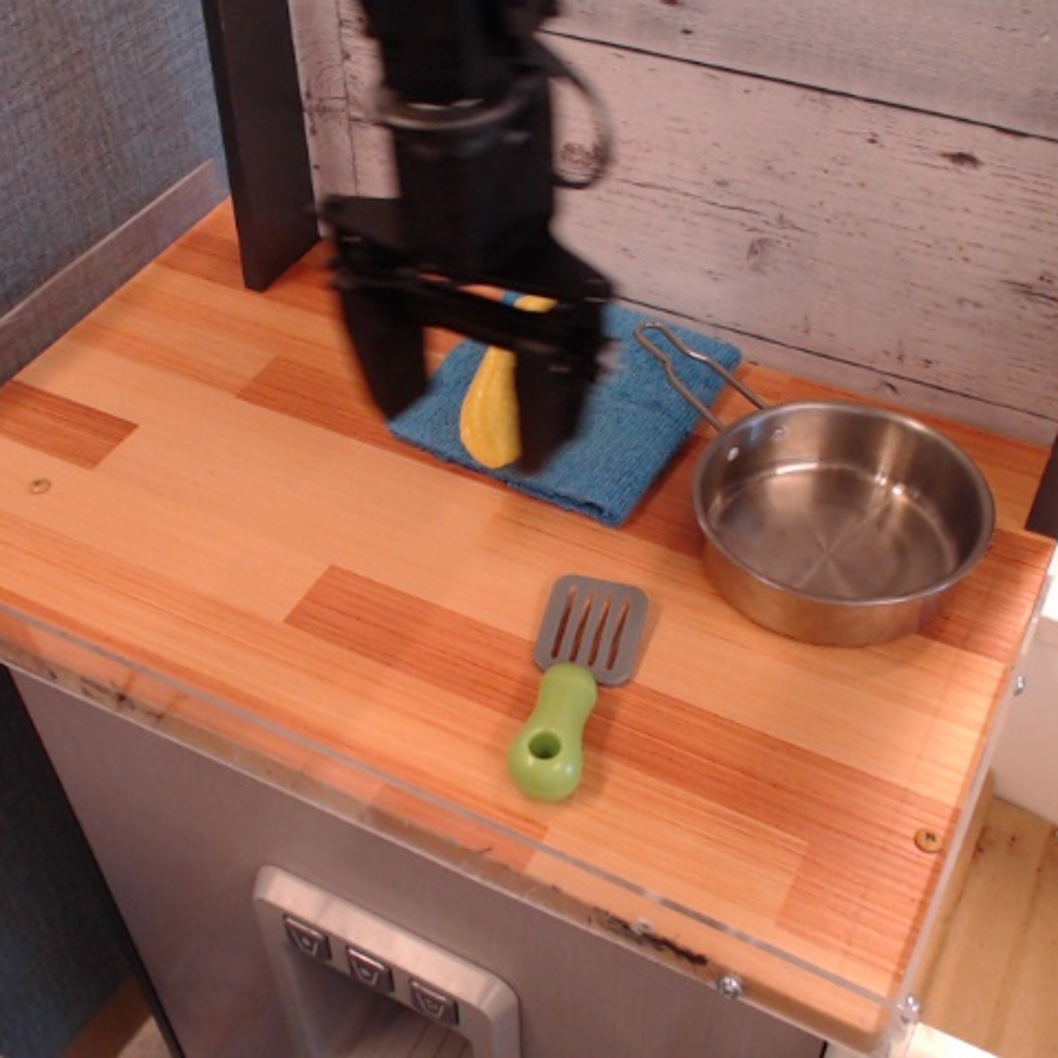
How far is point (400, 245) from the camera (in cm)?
38.8
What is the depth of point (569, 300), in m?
0.38
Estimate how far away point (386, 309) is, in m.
0.42
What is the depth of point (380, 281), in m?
0.41
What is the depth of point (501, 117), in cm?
35.0
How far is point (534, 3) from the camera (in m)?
0.34
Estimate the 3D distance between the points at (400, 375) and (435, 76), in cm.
11.3
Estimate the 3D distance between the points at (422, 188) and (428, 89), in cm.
2.9
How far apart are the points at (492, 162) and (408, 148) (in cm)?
2.3
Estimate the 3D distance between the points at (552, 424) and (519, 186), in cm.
6.8
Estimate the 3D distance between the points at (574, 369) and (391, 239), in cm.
6.6
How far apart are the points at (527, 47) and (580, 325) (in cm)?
7.7
